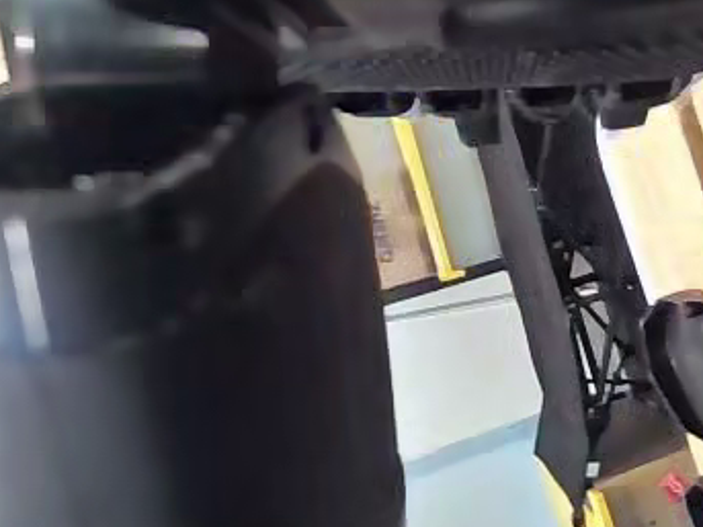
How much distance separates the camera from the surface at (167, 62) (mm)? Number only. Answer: 54
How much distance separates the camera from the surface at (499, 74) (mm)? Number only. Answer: 72
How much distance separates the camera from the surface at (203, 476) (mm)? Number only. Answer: 51
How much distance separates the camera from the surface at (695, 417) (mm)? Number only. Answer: 495
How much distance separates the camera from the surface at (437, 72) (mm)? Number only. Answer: 72
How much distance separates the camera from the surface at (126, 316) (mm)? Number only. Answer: 45
